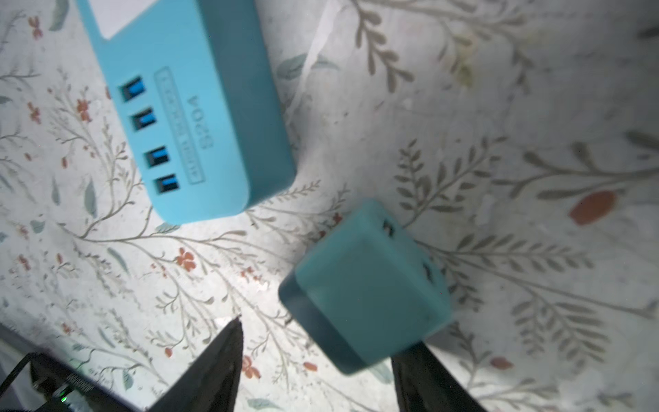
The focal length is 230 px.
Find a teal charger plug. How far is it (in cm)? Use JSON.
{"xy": [182, 55], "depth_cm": 6.7}
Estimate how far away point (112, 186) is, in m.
0.15
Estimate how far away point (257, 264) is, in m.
0.12
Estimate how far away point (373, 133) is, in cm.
8.2
